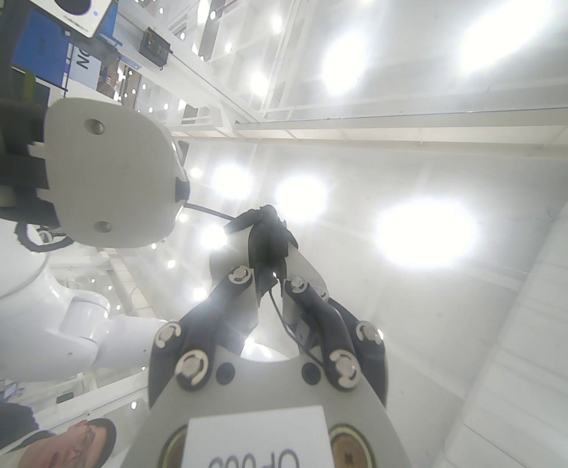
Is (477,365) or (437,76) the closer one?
(437,76)

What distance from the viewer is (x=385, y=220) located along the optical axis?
4208 millimetres

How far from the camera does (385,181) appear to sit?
13.648 ft

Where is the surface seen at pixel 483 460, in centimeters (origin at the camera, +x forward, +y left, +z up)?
(359.4, -382.7, -415.5)

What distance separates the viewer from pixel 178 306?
5.717m

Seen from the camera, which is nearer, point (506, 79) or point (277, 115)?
point (506, 79)

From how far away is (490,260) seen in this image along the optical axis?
3.713 meters

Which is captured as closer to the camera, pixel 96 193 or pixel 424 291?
pixel 96 193

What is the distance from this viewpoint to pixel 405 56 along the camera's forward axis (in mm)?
3502

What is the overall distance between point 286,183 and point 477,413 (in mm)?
6191

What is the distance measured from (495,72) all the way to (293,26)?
12.358 feet

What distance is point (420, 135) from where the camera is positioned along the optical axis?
3.780 m

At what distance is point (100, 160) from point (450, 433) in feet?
22.836

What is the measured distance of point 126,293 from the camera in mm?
6224

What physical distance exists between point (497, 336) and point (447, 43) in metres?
5.248

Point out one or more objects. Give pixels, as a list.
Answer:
- zip tie (207, 211)

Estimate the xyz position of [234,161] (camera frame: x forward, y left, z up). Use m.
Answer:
(6.082, 1.175, 2.174)

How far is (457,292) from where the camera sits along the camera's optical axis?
3903 millimetres
